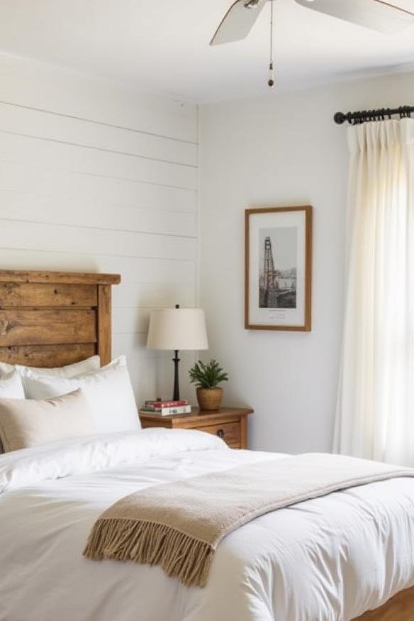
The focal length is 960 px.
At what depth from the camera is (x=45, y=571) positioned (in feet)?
9.82

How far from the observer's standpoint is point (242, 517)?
2.81m

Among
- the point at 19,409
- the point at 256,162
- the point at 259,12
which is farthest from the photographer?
the point at 256,162

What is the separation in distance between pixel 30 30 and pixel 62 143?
800 millimetres

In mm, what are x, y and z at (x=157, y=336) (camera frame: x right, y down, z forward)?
(-275, 147, 5367)

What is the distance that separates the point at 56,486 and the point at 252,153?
9.53ft

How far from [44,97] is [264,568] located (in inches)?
122

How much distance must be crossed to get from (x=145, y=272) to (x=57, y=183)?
2.68ft

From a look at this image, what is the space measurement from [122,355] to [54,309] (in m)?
0.61

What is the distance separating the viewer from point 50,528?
3.04 metres

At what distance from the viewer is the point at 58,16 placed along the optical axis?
13.6 ft

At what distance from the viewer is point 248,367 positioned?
18.8 ft

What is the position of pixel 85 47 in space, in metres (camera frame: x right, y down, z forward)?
(-0.57, -1.24, 4.62)

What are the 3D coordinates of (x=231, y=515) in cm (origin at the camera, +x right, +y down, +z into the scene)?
(7, 60, 281)

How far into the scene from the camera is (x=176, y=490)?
3.09m

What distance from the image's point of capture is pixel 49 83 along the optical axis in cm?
499

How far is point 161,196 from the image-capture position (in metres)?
5.70

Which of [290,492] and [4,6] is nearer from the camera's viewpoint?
[290,492]

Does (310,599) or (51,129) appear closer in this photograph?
(310,599)

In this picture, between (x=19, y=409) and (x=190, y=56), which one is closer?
(x=19, y=409)

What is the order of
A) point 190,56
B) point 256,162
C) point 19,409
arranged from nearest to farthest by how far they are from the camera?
point 19,409 < point 190,56 < point 256,162

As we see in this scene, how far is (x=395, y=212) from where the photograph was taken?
497 cm

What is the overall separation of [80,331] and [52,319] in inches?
8.7
